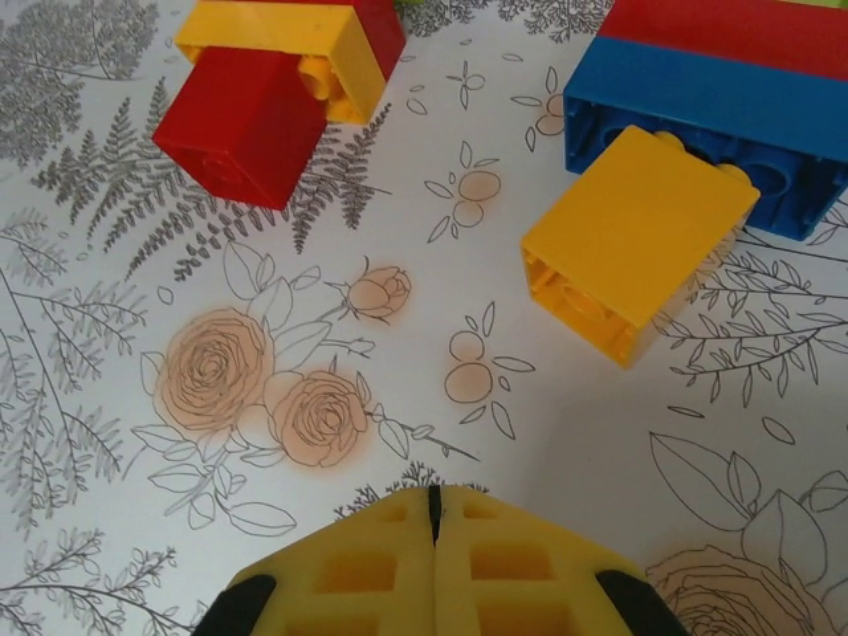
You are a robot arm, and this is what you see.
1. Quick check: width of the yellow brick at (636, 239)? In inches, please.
I'd say 1.2 in.
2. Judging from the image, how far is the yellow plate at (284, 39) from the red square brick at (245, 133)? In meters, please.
Looks like 0.033 m.
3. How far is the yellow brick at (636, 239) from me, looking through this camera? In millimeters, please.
It's 106 mm away.
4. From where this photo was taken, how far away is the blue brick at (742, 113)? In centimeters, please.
Estimated at 11.0 cm.
